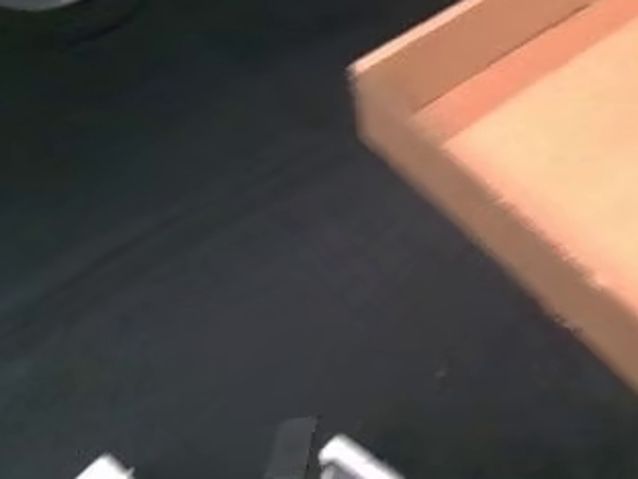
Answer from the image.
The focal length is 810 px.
Between the point at (172, 430) and the point at (497, 41), which is nearer the lens?
Answer:
the point at (172, 430)
In this picture, how far from the camera is the point at (33, 477)? [centimetres]
Answer:
~27.4 cm
Which is the more distant of the point at (7, 291) and the point at (616, 432)?
Answer:
the point at (7, 291)
How much distance separates the camera from the point at (553, 256)? [centimetres]
Answer:
~25.7 cm
How much distance separates the camera from the point at (19, 293)? [centimetres]
Answer:
~31.6 cm
